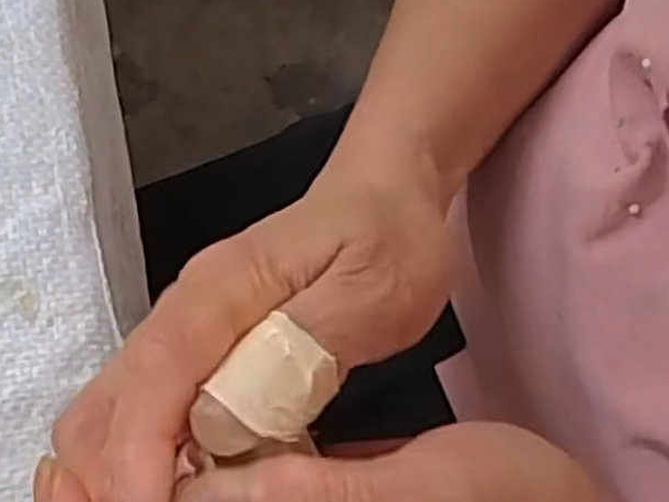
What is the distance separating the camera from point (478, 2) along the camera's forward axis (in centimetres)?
27.8

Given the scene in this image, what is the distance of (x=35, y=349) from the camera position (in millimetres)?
259

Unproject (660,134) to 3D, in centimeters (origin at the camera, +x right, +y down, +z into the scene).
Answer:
(9.1, -3.4, 25.9)

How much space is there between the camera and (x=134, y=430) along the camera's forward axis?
0.166 metres

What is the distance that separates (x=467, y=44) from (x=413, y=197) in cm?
6.4

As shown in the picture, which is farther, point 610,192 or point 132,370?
point 610,192

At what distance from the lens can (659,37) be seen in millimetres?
242

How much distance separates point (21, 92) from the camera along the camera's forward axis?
0.940ft

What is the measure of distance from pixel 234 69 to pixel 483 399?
86.1 cm

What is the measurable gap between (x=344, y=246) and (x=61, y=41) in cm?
15.8

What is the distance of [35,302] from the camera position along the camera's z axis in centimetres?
26.4

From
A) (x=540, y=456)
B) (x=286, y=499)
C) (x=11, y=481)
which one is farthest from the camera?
(x=11, y=481)

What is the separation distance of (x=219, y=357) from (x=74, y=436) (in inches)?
1.57

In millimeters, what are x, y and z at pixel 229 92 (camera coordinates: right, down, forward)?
(-139, -208, 1107)

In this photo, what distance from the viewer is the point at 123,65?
1.068 meters

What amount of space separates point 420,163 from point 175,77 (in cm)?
89.5

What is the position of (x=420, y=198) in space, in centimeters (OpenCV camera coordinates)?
(2.2, -1.4, 23.6)

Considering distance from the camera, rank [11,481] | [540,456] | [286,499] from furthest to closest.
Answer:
[11,481], [540,456], [286,499]

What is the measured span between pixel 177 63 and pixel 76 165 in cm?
84.9

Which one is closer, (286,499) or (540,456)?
(286,499)

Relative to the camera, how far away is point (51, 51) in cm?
29.4

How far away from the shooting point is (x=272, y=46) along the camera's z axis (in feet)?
3.735
